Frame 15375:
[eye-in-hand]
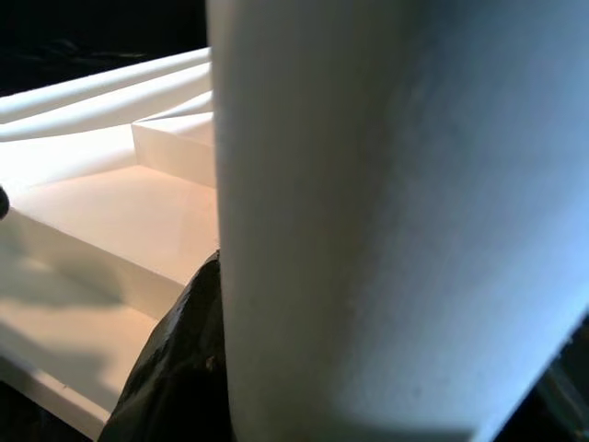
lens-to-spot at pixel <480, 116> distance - 4 cm.
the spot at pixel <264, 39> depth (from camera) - 4 cm.
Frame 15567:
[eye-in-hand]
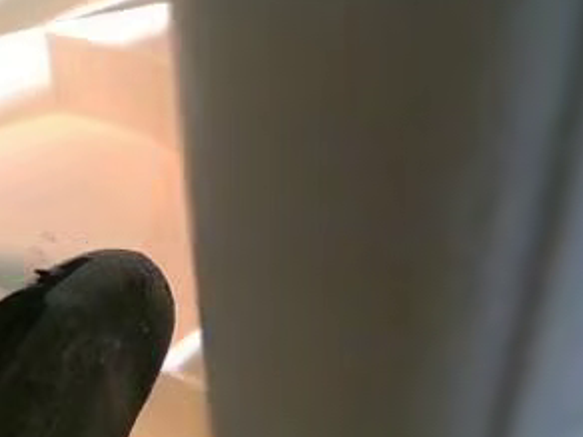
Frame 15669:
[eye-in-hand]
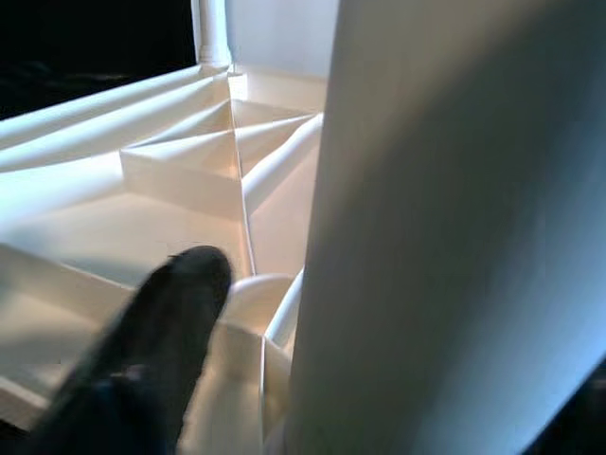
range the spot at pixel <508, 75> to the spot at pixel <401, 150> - 2 cm.
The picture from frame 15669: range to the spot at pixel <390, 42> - 6 cm.
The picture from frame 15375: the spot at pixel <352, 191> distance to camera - 5 cm.
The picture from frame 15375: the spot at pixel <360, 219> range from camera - 5 cm.
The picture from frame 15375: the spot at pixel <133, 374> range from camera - 6 cm.
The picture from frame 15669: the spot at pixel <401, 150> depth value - 6 cm.
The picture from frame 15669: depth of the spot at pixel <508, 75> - 5 cm.
